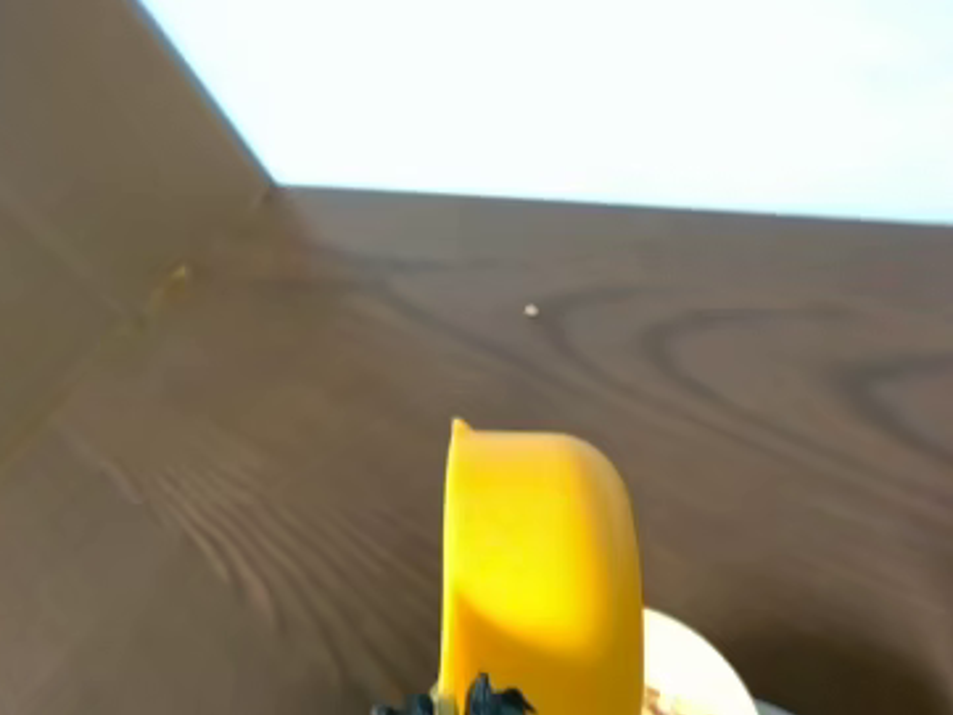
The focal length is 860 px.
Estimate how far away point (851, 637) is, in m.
0.31
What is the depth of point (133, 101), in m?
0.83
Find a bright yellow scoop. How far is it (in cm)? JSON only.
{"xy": [539, 539], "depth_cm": 12.5}
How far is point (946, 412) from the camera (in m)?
0.35
